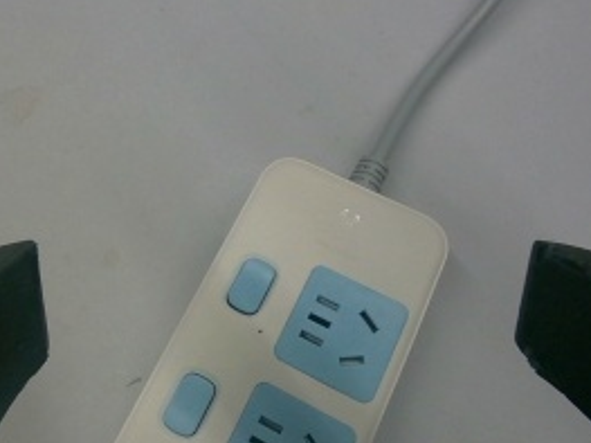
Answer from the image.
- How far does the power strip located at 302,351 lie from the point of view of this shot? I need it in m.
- Approximately 0.154 m.
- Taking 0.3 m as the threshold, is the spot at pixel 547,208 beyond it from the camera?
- No.
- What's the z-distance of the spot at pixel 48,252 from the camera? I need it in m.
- Approximately 0.187 m.
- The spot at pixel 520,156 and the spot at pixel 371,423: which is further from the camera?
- The spot at pixel 520,156.
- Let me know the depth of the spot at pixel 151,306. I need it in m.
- Approximately 0.183 m.
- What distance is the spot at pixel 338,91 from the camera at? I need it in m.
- Approximately 0.218 m.
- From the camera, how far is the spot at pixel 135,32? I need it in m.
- Approximately 0.222 m.
